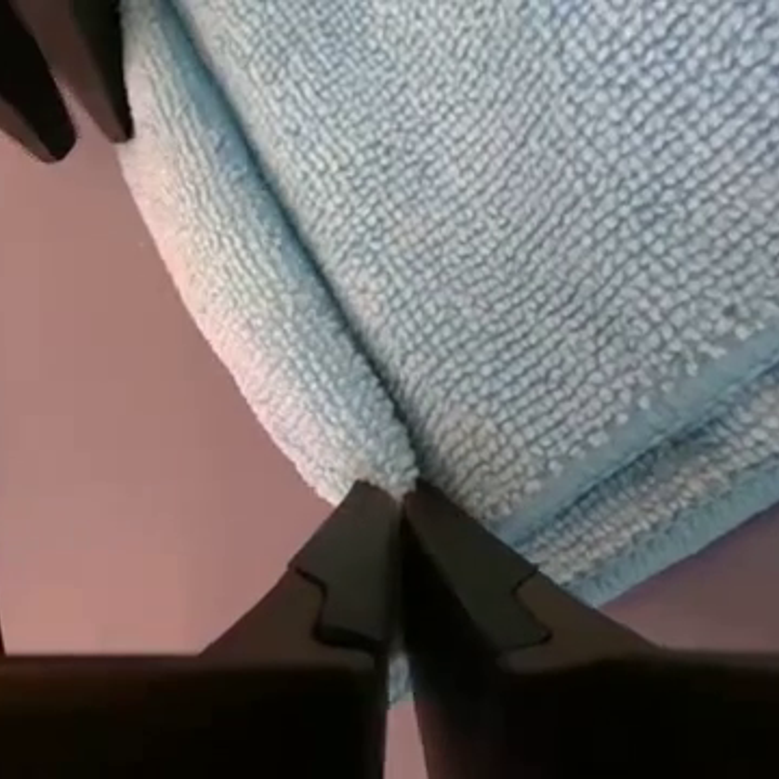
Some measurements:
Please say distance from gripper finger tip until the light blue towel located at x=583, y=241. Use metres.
0.049
